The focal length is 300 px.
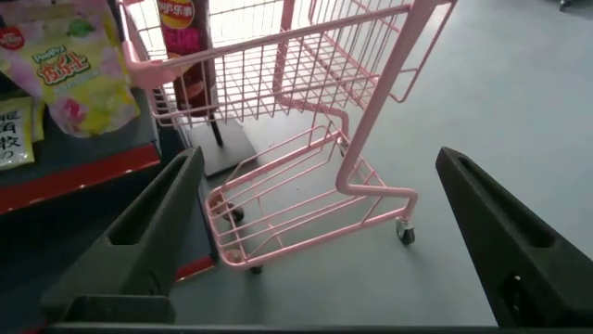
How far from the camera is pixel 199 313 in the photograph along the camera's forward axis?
0.867m

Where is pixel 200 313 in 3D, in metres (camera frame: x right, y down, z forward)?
(-0.269, 0.417, 0.868)

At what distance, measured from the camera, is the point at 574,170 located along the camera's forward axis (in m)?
1.258

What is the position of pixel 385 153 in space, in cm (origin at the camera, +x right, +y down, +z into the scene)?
(39.8, -5.9, 132.8)

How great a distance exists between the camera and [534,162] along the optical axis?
128.5cm

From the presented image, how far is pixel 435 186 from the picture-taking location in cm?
121.5

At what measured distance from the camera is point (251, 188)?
45.64 inches

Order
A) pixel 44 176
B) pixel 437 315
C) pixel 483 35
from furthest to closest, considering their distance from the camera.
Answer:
pixel 483 35 → pixel 437 315 → pixel 44 176

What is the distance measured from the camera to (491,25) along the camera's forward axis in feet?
6.656

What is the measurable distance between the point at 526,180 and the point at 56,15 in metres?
1.571

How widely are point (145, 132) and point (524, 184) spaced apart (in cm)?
137.2

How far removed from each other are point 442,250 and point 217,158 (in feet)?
2.973

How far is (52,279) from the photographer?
0.807 m

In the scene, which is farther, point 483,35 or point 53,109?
point 483,35

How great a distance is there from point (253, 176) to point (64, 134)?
58.0cm

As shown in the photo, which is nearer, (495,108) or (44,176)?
(44,176)

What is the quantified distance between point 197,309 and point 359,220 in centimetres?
59.0

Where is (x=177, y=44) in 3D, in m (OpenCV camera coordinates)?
(-0.152, -0.159, 0.394)

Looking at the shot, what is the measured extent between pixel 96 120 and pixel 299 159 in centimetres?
78.1

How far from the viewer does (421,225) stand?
3.568ft

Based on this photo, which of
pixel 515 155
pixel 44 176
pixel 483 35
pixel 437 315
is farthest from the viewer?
pixel 483 35

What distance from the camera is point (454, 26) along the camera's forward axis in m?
2.028

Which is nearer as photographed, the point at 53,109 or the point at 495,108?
the point at 53,109
